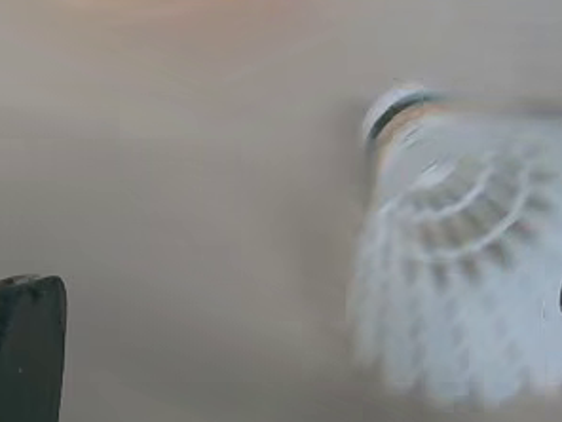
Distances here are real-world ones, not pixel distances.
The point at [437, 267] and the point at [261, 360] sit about 1.7in from each other.
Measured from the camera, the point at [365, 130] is 7.4in away.
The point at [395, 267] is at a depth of 6.3in.
